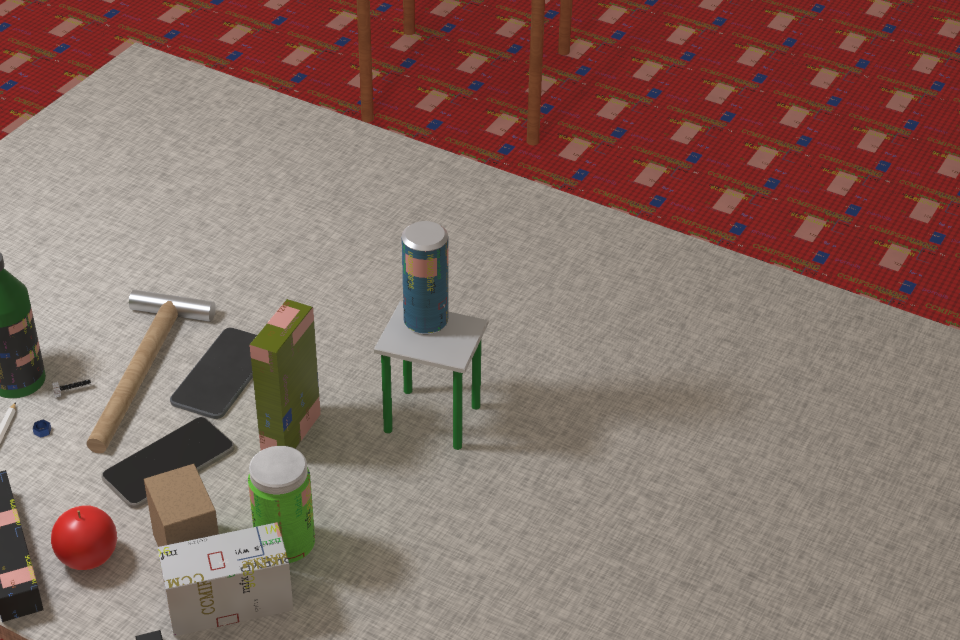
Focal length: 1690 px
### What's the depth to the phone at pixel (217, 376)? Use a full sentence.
The phone at pixel (217, 376) lies at roughly 2.13 metres from the camera.

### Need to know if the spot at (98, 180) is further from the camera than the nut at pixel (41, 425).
Yes

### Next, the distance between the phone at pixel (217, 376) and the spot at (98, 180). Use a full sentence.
The distance of the phone at pixel (217, 376) from the spot at (98, 180) is about 0.48 metres.

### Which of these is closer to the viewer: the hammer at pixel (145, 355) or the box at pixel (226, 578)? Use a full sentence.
Between the hammer at pixel (145, 355) and the box at pixel (226, 578), the one closer to the camera is the box.

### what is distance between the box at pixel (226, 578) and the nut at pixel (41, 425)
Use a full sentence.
The distance of the box at pixel (226, 578) from the nut at pixel (41, 425) is about 0.41 metres.

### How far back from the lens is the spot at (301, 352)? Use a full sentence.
In camera coordinates, the spot at (301, 352) has a depth of 1.98 metres.

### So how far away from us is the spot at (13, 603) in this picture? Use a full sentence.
The distance from the camera to the spot at (13, 603) is 1.83 metres.

